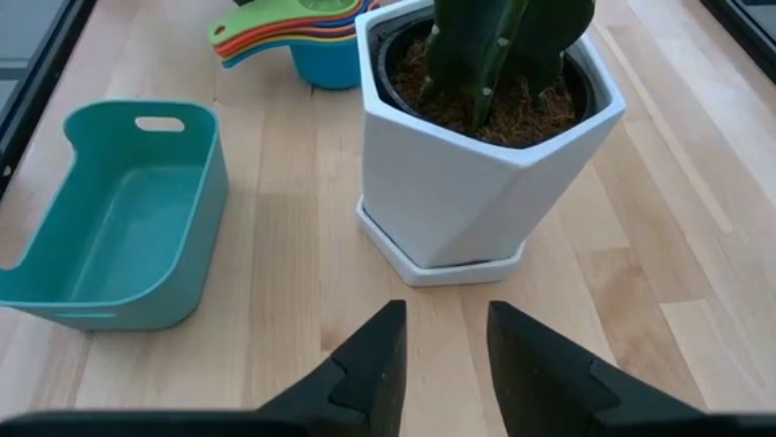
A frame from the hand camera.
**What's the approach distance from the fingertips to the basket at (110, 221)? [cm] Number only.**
20.2

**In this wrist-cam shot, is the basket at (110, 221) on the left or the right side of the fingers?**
left

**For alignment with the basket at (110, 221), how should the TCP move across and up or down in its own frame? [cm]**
left 23.0 / down 4.2

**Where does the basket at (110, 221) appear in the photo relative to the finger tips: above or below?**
above

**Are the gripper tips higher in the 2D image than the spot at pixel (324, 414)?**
yes

